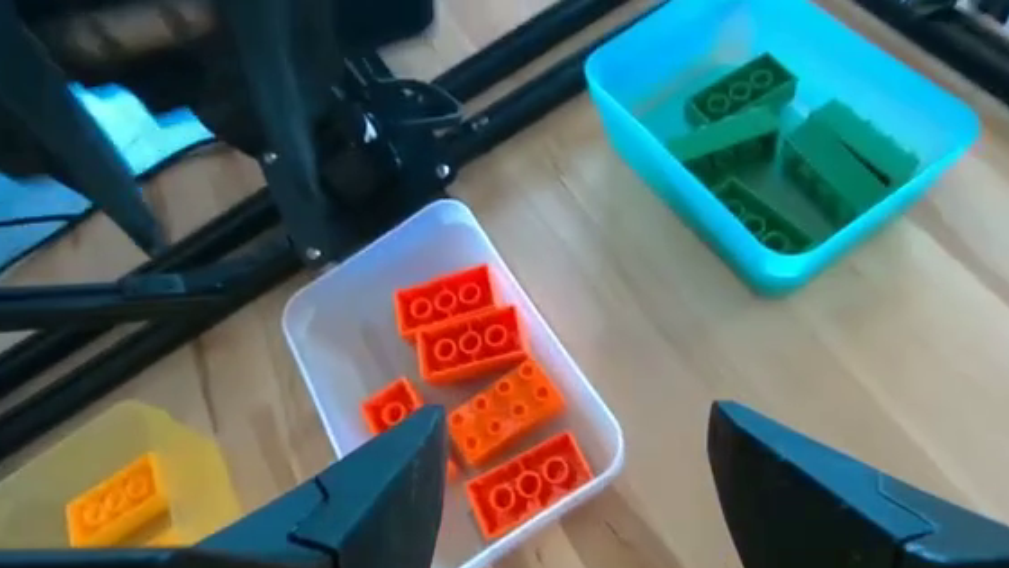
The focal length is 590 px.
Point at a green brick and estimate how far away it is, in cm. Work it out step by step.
Location: (730, 143)
Endpoints: (719, 121), (737, 166)
Size in pixels = sqrt((737 - 719)^2 + (166 - 121)^2) = 48 px
True size ≈ 2.9 cm
Depth = focal length * true size / size in pixels = 590 * 2.9 / 48 = 35.6 cm
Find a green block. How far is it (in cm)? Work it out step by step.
Location: (759, 83)
Endpoints: (693, 124), (788, 71)
Size in pixels = sqrt((788 - 693)^2 + (124 - 71)^2) = 109 px
True size ≈ 6.7 cm
Depth = focal length * true size / size in pixels = 590 * 6.7 / 109 = 36.3 cm
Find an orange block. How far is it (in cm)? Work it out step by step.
Location: (519, 403)
Endpoints: (455, 444), (550, 381)
Size in pixels = sqrt((550 - 455)^2 + (444 - 381)^2) = 114 px
True size ≈ 6.4 cm
Depth = focal length * true size / size in pixels = 590 * 6.4 / 114 = 33.1 cm
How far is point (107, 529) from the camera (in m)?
0.357
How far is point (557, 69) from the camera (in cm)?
42.9
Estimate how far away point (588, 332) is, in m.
0.359
